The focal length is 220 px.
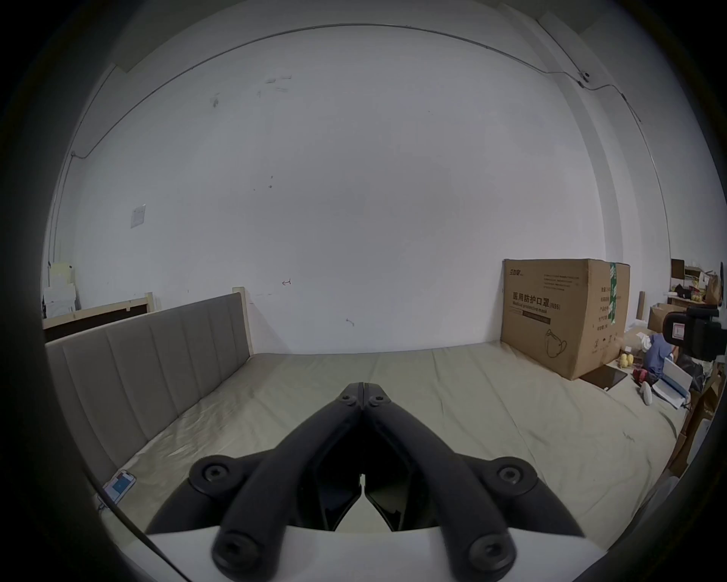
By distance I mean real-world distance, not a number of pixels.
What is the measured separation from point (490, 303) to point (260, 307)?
1.310 meters

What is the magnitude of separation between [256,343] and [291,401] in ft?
1.933

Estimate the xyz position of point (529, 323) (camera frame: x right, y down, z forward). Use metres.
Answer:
(0.838, 0.158, 0.870)

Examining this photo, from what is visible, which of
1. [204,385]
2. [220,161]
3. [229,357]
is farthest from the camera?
[220,161]

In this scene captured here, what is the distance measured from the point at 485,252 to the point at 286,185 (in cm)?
116.3

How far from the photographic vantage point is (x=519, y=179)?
1.034m

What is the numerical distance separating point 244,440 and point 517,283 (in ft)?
4.436

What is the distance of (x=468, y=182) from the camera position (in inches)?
40.87

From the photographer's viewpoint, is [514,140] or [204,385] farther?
[514,140]

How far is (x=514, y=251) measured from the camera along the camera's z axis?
1088mm

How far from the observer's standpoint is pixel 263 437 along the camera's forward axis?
0.459 m

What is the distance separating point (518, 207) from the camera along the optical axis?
1.056m

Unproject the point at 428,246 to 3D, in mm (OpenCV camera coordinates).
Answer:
(334, -236, 1074)

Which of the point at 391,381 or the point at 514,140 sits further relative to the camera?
the point at 514,140

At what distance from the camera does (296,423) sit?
0.535 m

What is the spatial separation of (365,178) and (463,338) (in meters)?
1.035

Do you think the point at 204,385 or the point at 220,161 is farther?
the point at 220,161

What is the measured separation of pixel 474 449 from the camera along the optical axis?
15.23 inches

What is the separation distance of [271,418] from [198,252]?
1.071 metres

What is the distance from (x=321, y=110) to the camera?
3.165 ft

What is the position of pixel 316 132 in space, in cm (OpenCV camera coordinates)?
(-27.0, -90.3, 98.4)

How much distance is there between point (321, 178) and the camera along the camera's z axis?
3.343 feet

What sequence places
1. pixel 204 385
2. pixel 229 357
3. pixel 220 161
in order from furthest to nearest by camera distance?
pixel 220 161, pixel 229 357, pixel 204 385
